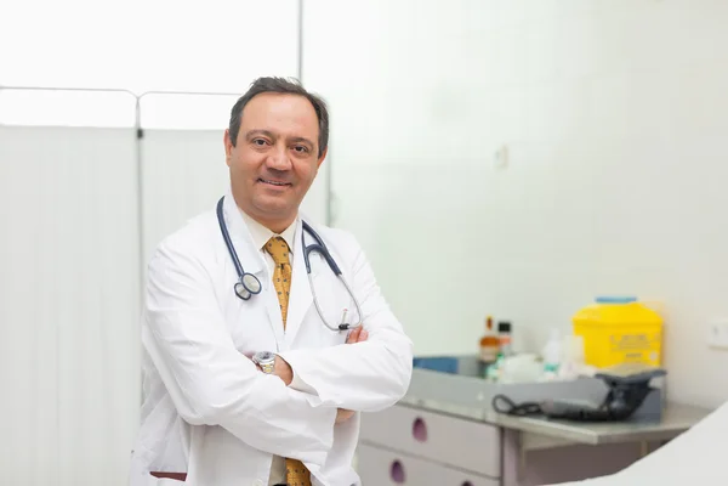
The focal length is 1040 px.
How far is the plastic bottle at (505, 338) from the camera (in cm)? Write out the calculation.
Edges: (504, 320), (504, 355)
Physical size ≈ 13.0 cm
Size in the image = 355 − 320 = 35 px
Depth = focal length × physical size / size in the image = 1040 × 13.0 / 35 = 386.3 cm
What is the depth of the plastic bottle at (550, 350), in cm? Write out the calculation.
Edges: (553, 327), (550, 379)
Physical size ≈ 17.3 cm
Size in the image = √((553 − 550)² + (379 − 327)²) = 52 px
Depth = focal length × physical size / size in the image = 1040 × 17.3 / 52 = 346.0 cm
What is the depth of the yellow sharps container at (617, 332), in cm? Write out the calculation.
Edges: (573, 331), (662, 331)
Physical size ≈ 28.2 cm
Size in the image = 662 − 573 = 89 px
Depth = focal length × physical size / size in the image = 1040 × 28.2 / 89 = 329.5 cm
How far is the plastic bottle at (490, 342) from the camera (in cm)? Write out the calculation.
Edges: (490, 315), (489, 363)
Physical size ≈ 17.6 cm
Size in the image = √((490 − 489)² + (363 − 315)²) = 48 px
Depth = focal length × physical size / size in the image = 1040 × 17.6 / 48 = 381.3 cm
